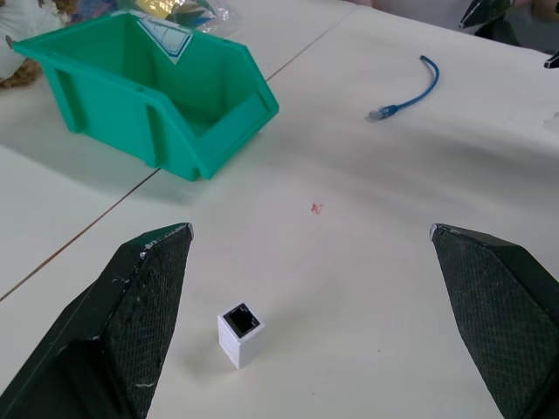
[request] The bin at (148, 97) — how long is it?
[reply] 207 mm or so.
